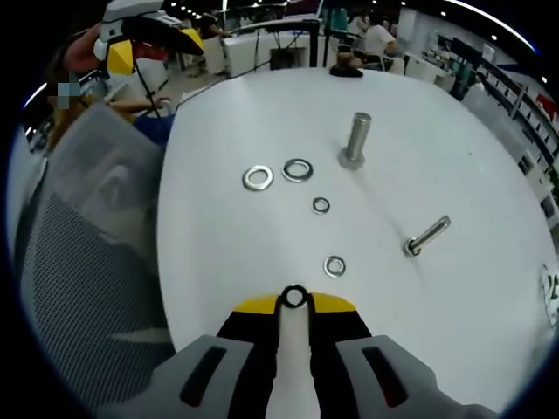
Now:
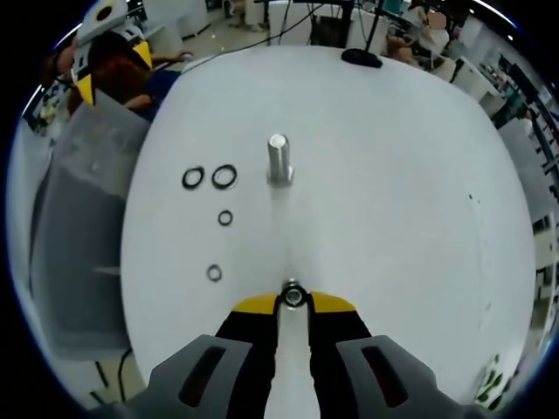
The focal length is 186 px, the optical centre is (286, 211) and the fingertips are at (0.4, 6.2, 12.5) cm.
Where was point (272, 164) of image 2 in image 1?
[351, 145]
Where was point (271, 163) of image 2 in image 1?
[350, 144]
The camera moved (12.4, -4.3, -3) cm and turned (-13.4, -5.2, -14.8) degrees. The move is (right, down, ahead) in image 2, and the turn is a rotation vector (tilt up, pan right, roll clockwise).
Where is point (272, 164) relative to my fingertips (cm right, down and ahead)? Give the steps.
In image 1: (351, 145)
Lens distortion: too large to triangulate
Estimated depth ≈ 18.5 cm
Right of the camera ≈ -1.5 cm
Down from the camera ≈ -4.8 cm
Offset = (right, down, depth) - fingertips = (-1.5, -4.8, 18.5) - (0.4, 6.2, 12.5) = (-1.9, -11.0, 6.0) cm
If I closed now, would that point be between the fingertips? no
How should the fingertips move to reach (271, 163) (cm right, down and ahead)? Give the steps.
In image 1: (350, 144)
Lens distortion: too large to triangulate
Estimated depth ≈ 18.5 cm
Right of the camera = (x - centre x) * depth / focal length = (271 - 286) * 18.5 / 186 = -1.5 cm
Down from the camera = (y - centre y) * depth / focal length = (163 - 211) * 18.5 / 186 = -4.8 cm
Offset = (right, down, depth) - fingertips = (-1.5, -4.8, 18.5) - (0.4, 6.2, 12.5) = (-1.9, -11.0, 6.0) cm
If I closed now, would that point be between the fingertips? no
